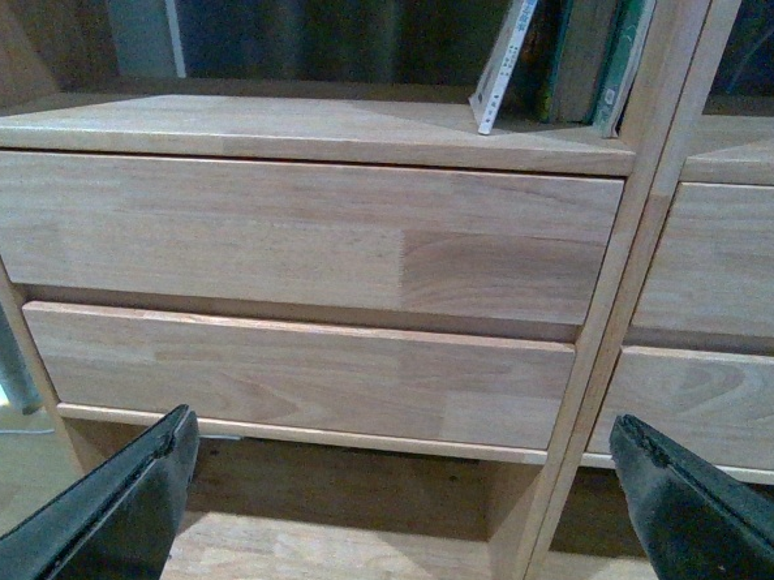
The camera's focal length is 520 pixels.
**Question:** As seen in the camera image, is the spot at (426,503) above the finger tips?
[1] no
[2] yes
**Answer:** [1] no

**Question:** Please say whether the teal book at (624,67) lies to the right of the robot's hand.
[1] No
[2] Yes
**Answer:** [2] Yes

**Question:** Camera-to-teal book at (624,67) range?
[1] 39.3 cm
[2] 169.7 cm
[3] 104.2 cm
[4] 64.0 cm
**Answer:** [1] 39.3 cm

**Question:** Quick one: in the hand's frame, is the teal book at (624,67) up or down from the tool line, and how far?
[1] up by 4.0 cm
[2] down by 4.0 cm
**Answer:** [1] up by 4.0 cm

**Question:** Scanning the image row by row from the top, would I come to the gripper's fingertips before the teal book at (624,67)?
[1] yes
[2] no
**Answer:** [2] no

